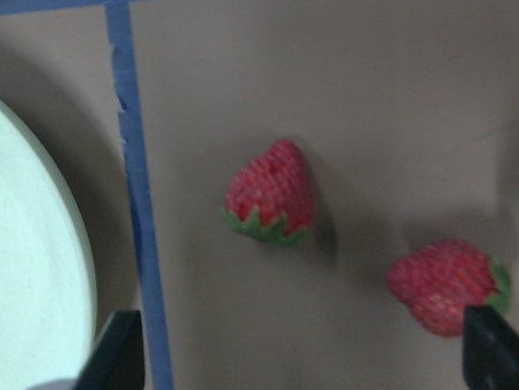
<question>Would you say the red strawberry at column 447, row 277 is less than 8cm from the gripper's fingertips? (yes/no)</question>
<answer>Yes.</answer>
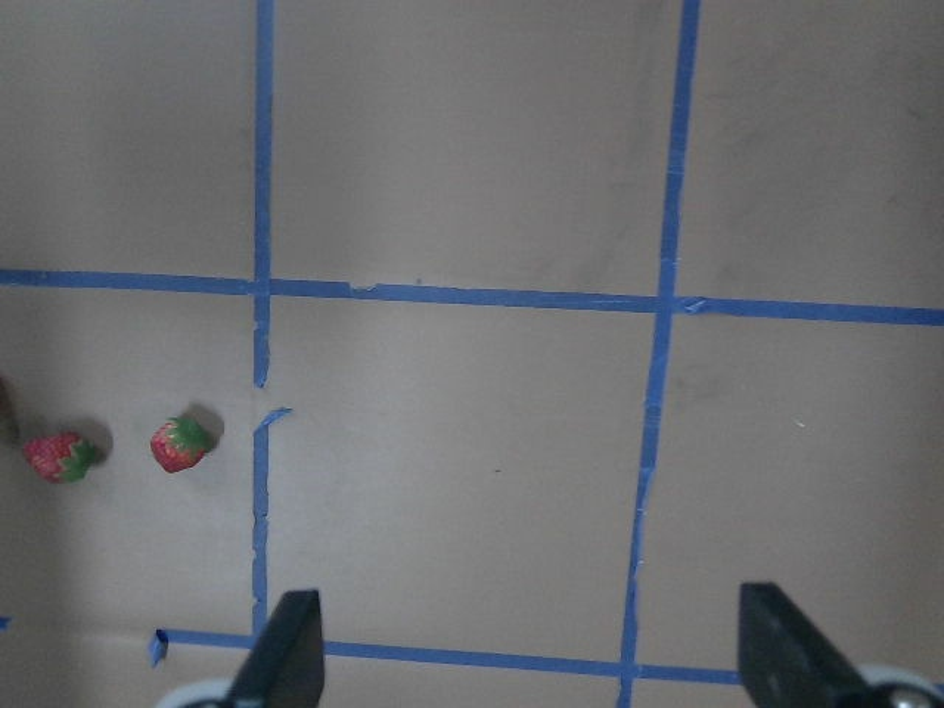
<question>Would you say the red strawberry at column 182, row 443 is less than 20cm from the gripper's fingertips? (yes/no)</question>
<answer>No.</answer>
